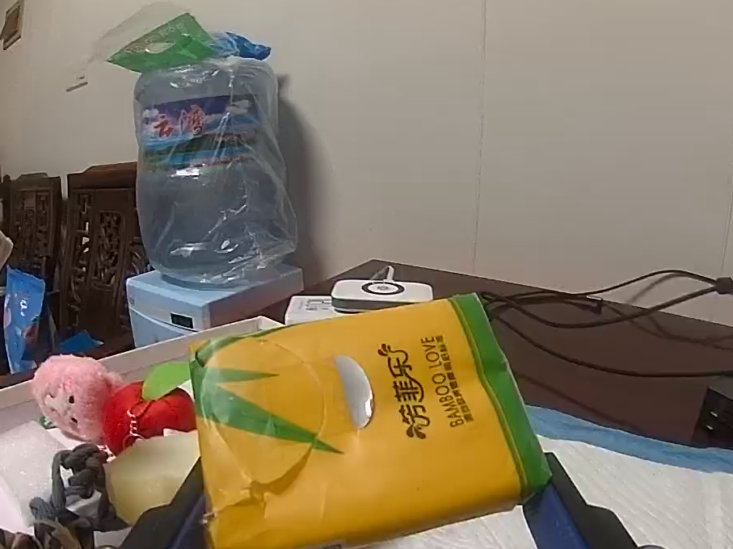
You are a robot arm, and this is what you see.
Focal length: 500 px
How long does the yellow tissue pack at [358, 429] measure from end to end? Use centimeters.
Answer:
About 7.1 cm
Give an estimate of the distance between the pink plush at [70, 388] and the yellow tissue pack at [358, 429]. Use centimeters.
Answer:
About 28.8 cm
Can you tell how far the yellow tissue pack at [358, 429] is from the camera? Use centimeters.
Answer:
About 10.2 cm
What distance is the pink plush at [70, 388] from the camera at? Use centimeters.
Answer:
About 29.8 cm
